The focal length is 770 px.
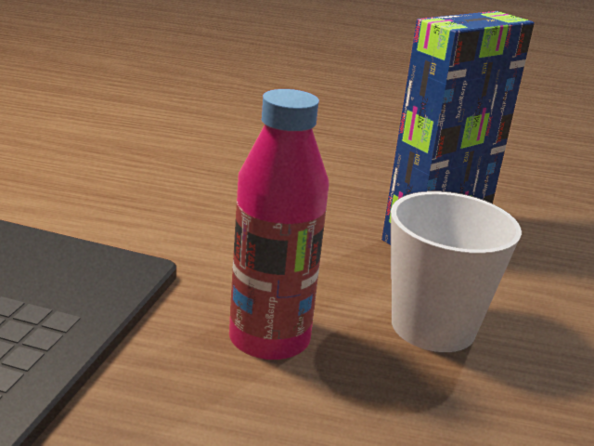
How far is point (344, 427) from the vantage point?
0.413 meters

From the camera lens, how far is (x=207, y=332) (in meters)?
0.478

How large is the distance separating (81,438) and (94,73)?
0.610 metres

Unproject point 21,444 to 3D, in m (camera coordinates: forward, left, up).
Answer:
(0.370, 0.133, -0.107)

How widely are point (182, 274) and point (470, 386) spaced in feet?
0.684

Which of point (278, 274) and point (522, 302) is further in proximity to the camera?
point (522, 302)

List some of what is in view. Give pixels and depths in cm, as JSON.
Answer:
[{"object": "bottle", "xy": [278, 230], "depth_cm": 41.9}, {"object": "cup", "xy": [444, 276], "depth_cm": 44.7}, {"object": "box", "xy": [458, 105], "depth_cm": 53.6}]

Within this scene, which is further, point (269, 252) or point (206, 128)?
point (206, 128)

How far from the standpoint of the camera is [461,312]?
1.517ft

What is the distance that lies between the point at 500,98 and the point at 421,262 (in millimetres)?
180

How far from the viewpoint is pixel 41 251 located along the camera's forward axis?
0.523 m

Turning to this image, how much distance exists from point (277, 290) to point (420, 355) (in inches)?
4.19

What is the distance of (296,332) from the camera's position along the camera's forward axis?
17.95 inches

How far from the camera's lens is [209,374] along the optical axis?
0.442 m

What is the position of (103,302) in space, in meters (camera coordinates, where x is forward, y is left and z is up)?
(0.476, 0.120, -0.049)

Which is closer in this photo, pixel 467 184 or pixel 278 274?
pixel 278 274

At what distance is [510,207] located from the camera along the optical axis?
26.85 inches

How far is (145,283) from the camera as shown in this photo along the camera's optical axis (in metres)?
0.498
